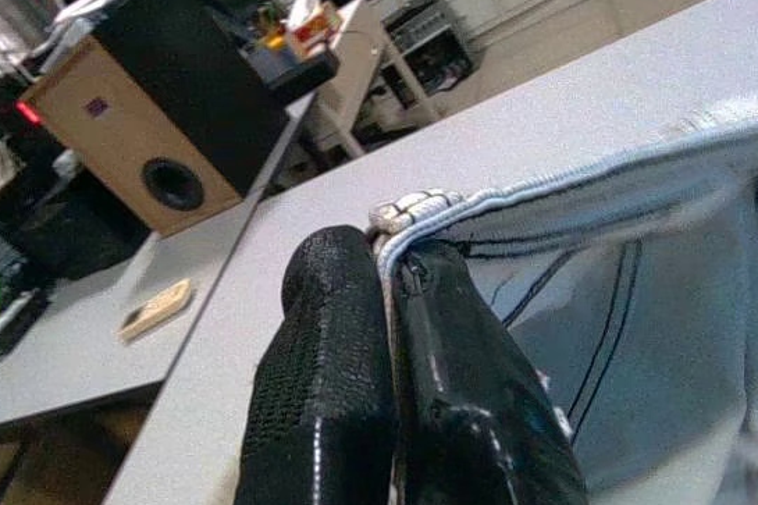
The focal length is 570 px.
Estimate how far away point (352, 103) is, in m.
1.21
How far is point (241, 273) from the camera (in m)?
0.75
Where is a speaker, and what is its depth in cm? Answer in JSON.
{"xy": [155, 99], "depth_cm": 82.6}
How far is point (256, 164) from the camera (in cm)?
96.0
